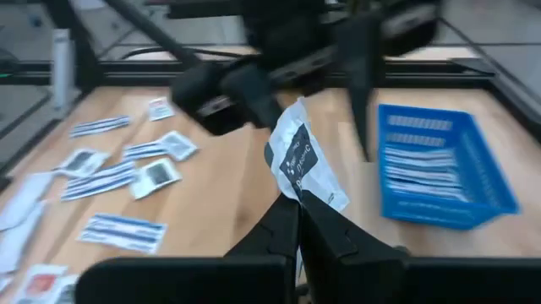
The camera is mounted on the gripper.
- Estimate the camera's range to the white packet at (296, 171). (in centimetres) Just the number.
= 10.5
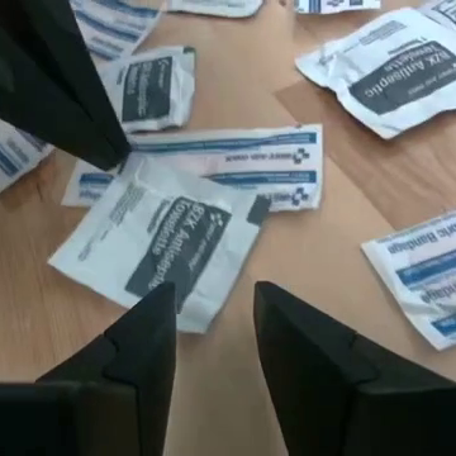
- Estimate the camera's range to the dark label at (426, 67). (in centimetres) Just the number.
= 14.4
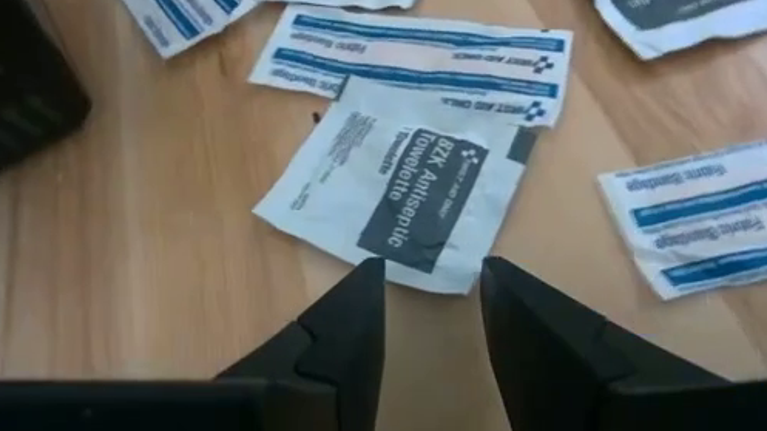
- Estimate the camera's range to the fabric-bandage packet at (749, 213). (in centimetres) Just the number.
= 11.8
